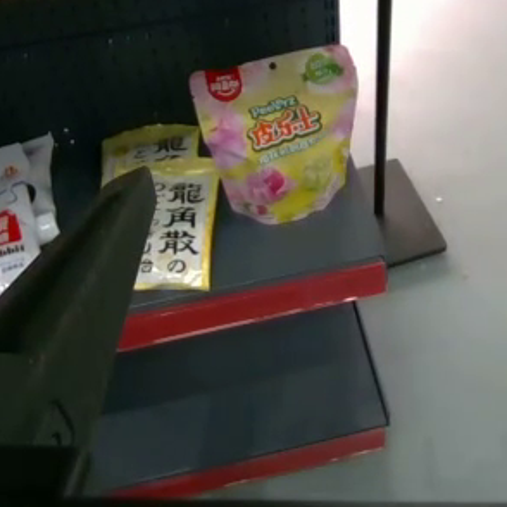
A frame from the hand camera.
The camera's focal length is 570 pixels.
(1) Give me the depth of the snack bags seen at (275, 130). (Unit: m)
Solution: 0.614
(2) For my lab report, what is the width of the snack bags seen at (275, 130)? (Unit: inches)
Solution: 6.3
